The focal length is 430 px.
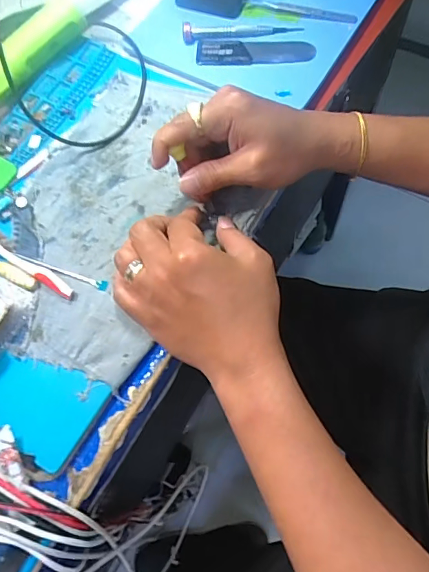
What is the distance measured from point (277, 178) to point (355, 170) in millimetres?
79

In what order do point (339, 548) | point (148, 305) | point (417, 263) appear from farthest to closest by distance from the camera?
1. point (417, 263)
2. point (148, 305)
3. point (339, 548)

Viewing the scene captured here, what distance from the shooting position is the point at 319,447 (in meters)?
0.278

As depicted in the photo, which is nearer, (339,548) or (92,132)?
(339,548)

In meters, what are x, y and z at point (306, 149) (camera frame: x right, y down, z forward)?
(0.073, -0.108, 0.336)

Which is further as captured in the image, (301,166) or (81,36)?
(81,36)

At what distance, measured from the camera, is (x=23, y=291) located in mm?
352

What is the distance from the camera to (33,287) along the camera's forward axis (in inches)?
14.04

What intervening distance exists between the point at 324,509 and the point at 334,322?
0.979ft

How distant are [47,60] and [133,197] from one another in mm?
182

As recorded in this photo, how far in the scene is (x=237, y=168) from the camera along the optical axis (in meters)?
0.331

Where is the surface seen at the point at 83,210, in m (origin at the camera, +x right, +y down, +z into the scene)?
(-0.116, -0.067, 0.385)

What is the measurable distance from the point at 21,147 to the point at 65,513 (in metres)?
0.321

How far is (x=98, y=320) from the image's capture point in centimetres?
34.3

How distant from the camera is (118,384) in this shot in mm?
328

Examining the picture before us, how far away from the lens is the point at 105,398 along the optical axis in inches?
12.84

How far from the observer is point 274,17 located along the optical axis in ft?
1.466

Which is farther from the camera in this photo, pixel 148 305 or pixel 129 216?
pixel 129 216

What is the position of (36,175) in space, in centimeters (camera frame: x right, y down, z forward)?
(-16.4, -10.2, 40.2)

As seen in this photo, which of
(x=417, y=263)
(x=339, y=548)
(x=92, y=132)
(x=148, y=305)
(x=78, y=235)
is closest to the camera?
(x=339, y=548)

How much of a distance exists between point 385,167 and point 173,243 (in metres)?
0.195

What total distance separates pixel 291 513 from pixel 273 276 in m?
0.155

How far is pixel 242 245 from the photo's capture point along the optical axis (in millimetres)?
331
